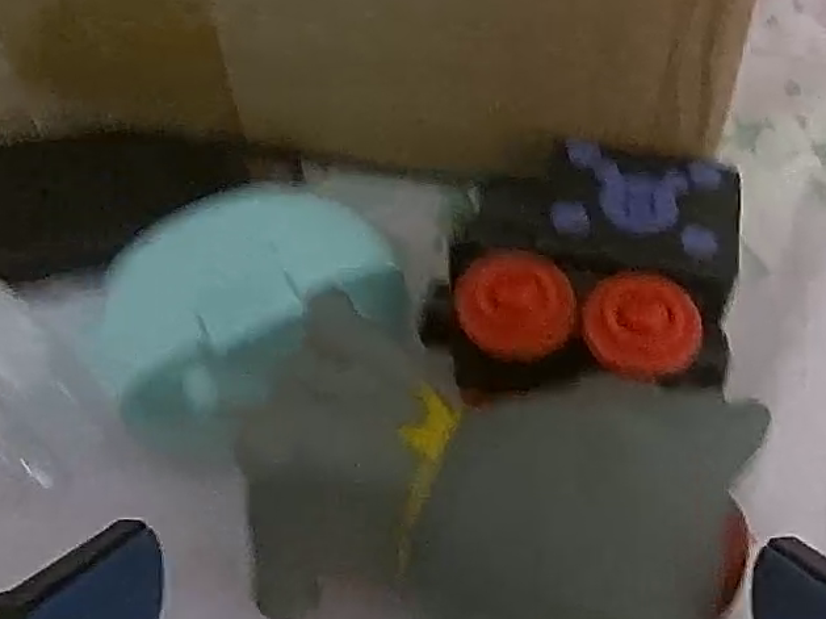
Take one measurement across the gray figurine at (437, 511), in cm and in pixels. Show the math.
True span ≈ 6.5 cm
Edges: (239, 460), (722, 585)
Apparent span = sqrt((722 - 239)^2 + (585 - 460)^2) = 499 px
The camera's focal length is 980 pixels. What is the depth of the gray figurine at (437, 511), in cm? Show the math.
Depth = focal length * true span / apparent span = 980 * 6.5 / 499 = 12.8 cm
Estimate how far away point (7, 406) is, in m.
0.139
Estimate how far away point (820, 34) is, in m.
0.237
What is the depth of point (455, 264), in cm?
17.2
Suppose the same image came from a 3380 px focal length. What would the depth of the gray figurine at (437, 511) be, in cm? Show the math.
Depth = focal length * true span / apparent span = 3380 * 6.5 / 499 = 44.0 cm
